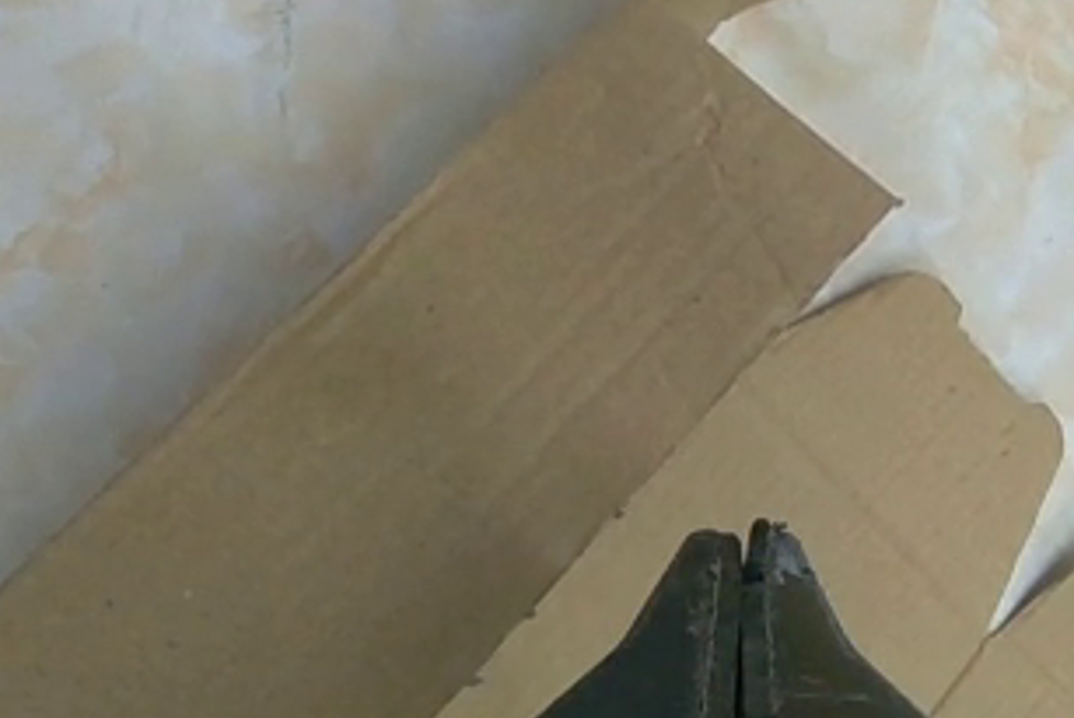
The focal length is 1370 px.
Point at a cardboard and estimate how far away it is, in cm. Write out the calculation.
Pixel: (302, 572)
Opposite edges: (293, 318), (548, 588)
Apparent span = sqrt((548 - 293)^2 + (588 - 318)^2) = 371 px
True span ≈ 4.8 cm
Distance = focal length * true span / apparent span = 1370 * 4.8 / 371 = 17.7 cm
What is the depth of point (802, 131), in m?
0.20
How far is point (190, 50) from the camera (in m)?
0.26
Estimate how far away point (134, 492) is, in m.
0.17
